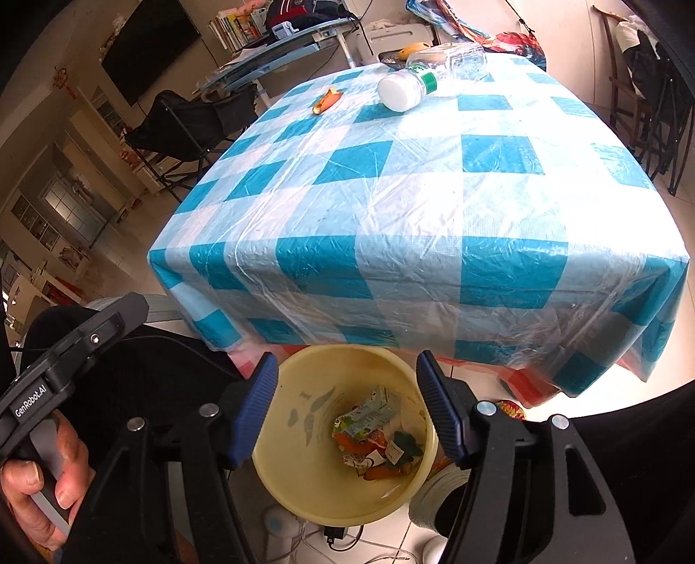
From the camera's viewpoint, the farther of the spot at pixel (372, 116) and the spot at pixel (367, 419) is the spot at pixel (367, 419).
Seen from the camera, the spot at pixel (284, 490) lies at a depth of 23.5 centimeters.
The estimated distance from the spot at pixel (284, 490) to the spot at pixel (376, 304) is 24.4 centimeters.
